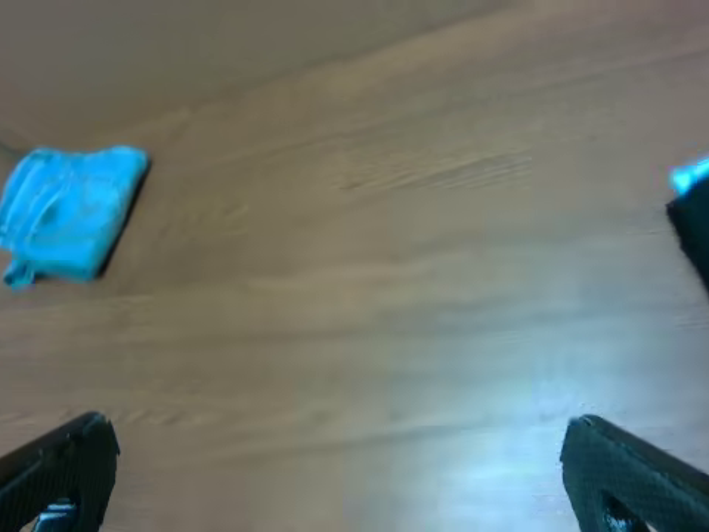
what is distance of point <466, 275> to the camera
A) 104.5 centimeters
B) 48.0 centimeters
B)
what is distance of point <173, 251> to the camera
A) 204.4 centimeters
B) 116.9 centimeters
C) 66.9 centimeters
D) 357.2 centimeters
C)
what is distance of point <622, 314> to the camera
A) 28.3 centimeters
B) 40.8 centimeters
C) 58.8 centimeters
B)
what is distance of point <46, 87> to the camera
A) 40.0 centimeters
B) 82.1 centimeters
B)
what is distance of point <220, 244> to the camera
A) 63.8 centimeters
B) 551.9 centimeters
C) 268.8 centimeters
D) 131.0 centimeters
A)
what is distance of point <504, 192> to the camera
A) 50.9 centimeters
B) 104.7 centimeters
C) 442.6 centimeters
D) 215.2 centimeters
A)
